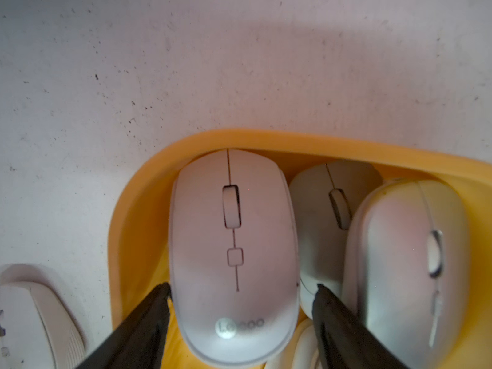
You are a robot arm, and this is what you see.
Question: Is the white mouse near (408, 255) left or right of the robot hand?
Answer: right

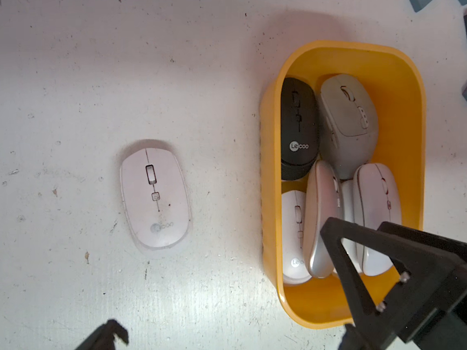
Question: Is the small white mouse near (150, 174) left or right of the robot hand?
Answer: left

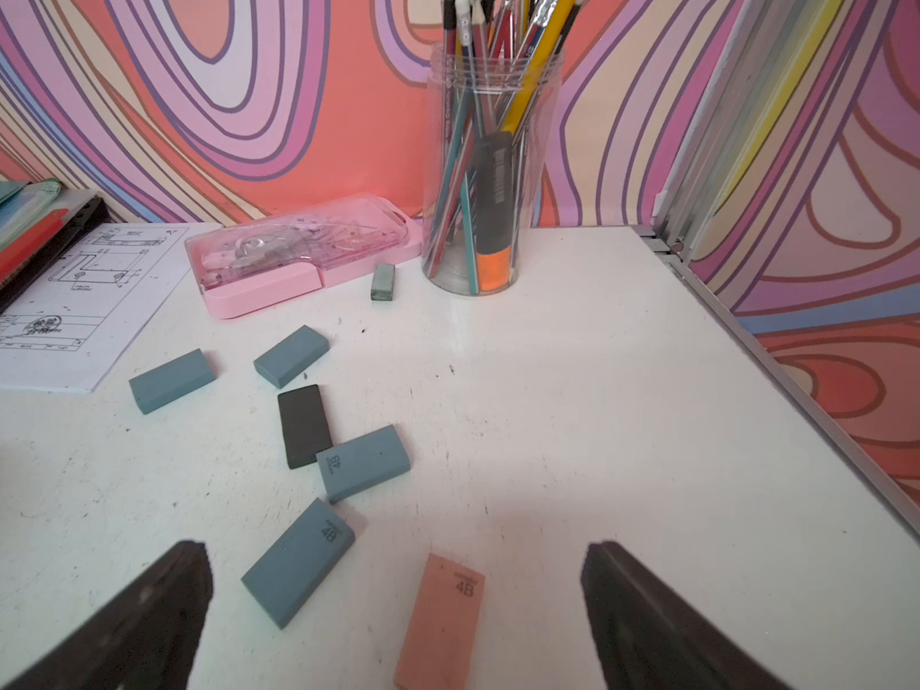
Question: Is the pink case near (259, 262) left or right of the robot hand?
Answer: left

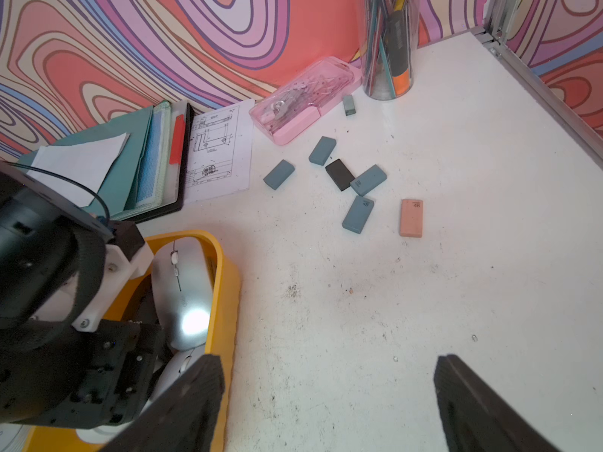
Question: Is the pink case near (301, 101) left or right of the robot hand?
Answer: left

